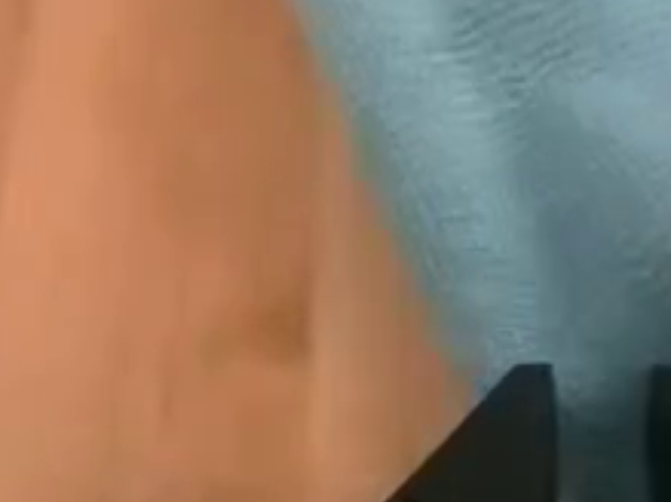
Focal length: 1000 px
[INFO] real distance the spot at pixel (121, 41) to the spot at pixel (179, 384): 51 millimeters.
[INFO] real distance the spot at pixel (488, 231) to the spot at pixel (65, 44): 69 millimeters.
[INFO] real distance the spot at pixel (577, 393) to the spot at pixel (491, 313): 13 millimeters.
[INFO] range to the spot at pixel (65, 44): 148 millimeters.
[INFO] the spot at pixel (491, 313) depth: 112 millimeters.
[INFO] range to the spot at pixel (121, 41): 146 millimeters.
